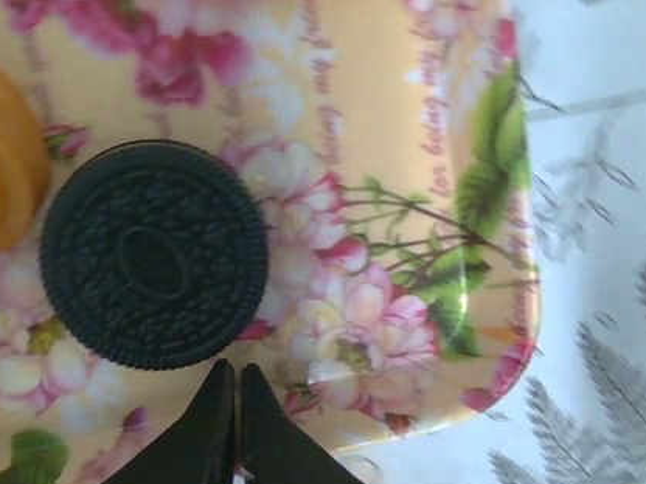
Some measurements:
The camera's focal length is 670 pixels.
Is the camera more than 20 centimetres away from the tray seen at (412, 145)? Nope.
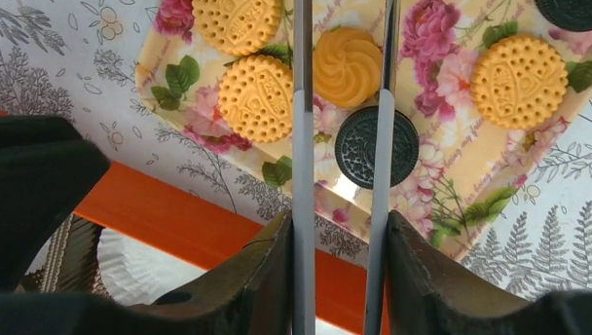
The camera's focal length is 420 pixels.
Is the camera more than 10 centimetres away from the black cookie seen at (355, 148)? Yep.
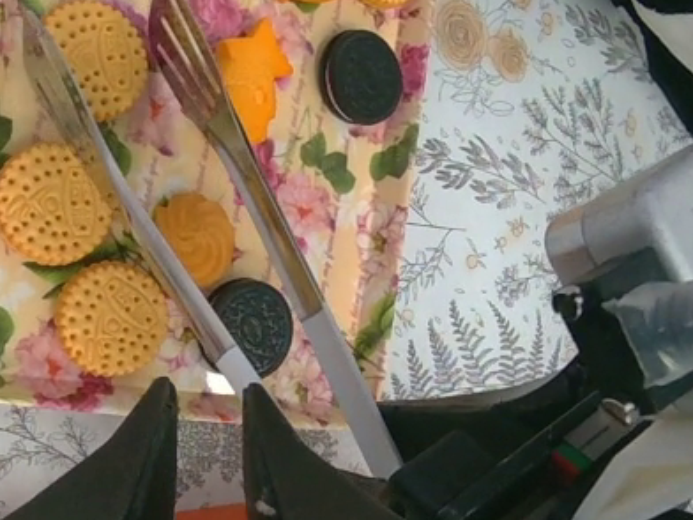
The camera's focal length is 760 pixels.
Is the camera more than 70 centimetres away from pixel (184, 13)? Nope.
